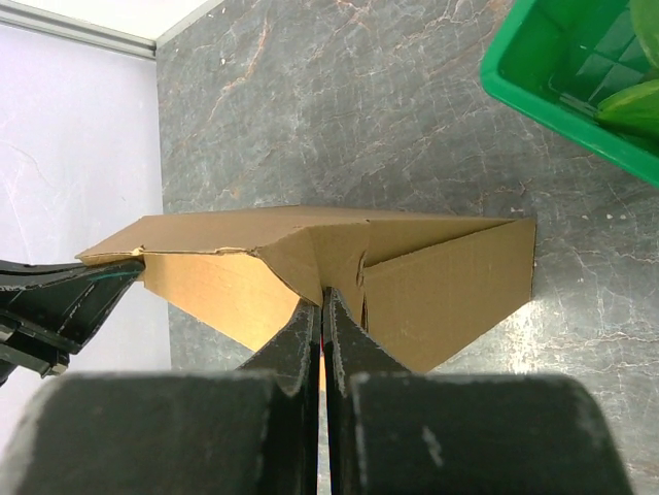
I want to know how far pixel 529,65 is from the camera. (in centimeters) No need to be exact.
25 centimeters
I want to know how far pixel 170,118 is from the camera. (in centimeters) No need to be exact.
70 centimeters
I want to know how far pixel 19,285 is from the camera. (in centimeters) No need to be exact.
28 centimeters
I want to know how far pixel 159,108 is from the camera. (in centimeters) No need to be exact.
74 centimeters
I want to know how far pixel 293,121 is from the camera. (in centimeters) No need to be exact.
47 centimeters
